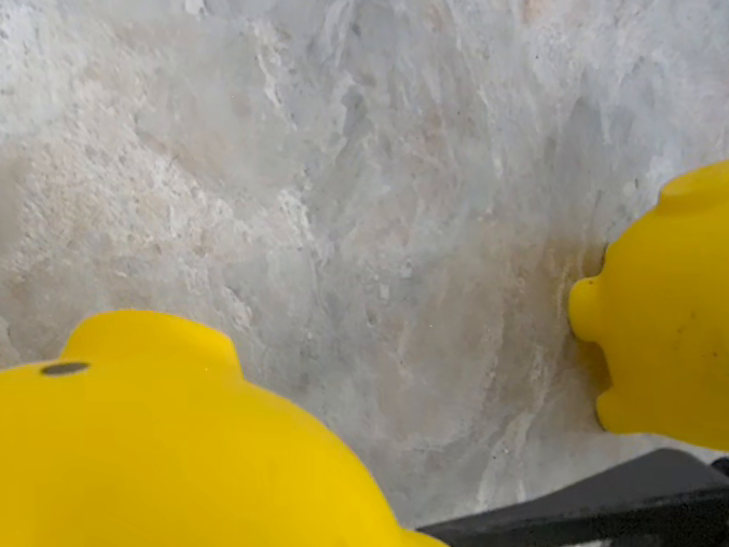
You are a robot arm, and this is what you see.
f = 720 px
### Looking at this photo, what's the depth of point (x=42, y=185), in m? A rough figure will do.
0.17 metres.

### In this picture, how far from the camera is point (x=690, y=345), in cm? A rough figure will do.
36 centimetres.

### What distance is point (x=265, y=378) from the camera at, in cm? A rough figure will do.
22 centimetres.

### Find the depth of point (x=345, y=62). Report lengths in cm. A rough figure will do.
28 centimetres.

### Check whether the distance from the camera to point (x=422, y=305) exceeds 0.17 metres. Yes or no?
Yes.

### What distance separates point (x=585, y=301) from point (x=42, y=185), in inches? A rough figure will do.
11 inches.

